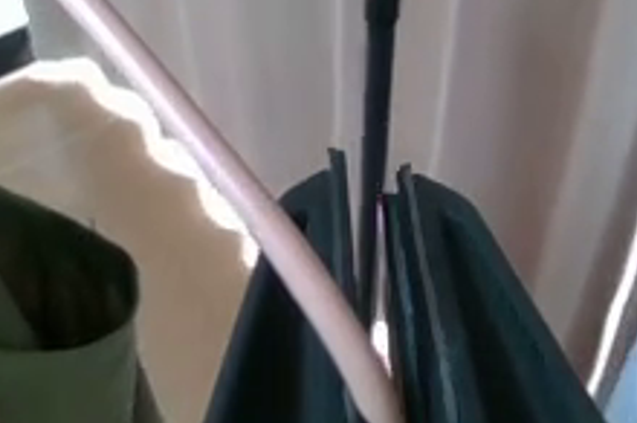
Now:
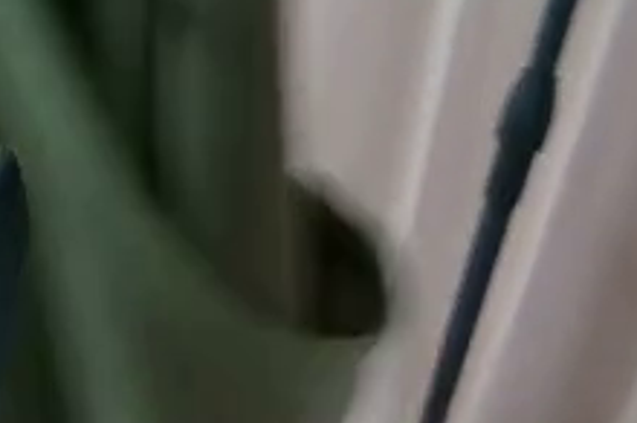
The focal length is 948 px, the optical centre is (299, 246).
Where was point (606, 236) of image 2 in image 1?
[503, 34]
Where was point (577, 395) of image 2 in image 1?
[508, 185]
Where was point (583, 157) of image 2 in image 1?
out of view
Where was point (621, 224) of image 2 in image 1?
[512, 21]
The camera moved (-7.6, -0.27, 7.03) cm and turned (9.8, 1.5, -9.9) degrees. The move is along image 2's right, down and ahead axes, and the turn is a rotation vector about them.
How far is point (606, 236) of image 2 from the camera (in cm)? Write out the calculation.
Same point in image 1: (503, 34)
Lens distortion: small
Without the rotation = (503, 34) rotated by (-9.8, -1.5, 9.9) degrees = (492, 234)
Disparity in x = 492 - 606 = -114 px
Pixels from centre = 492 - 299 = 193 px
Depth = (focal length × move right - pixels from centre × move ahead) / disparity = (948 × (-7.6) - 193 × 7.03) / (-114) = (-7204.8 - 1356.79) / (-114) = -8561.59 / (-114) = 75.1 cm
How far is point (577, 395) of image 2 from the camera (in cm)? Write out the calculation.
Same point in image 1: (508, 185)
Lens distortion: small
Without the rotation = (508, 185) rotated by (-9.8, -1.5, 9.9) degrees = (477, 382)
Disparity in x = 477 - 577 = -100 px
Pixels from centre = 477 - 299 = 178 px
Depth = (focal length × move right - pixels from centre × move ahead) / disparity = (948 × (-7.6) - 178 × 7.03) / (-100) = (-7204.8 - 1251.34) / (-100) = -8456.14 / (-100) = 84.6 cm
